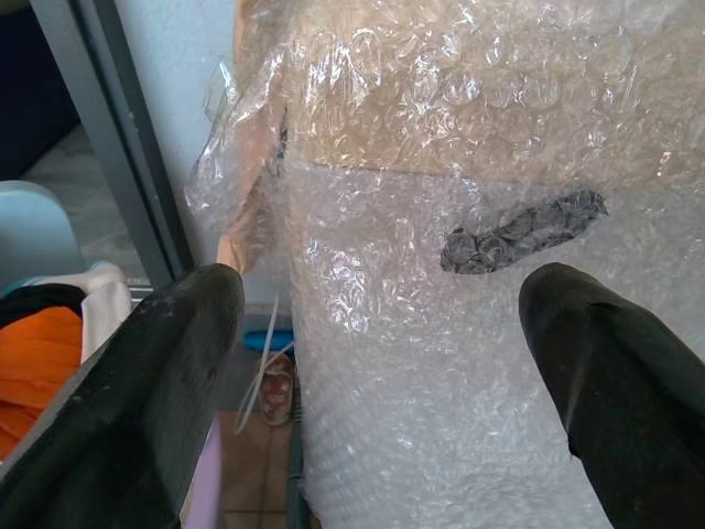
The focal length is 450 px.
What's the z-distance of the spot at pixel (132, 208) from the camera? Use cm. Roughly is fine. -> Maybe 78 centimeters.
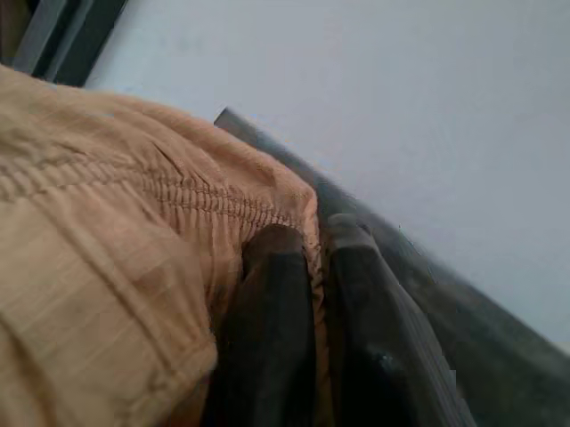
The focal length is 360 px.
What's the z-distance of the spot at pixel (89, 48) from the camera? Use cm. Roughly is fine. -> Maybe 54 centimeters.
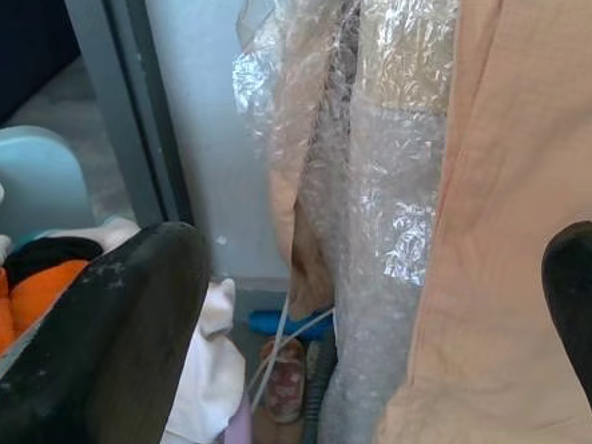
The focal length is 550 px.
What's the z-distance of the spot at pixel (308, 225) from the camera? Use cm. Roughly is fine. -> Maybe 28 centimeters.
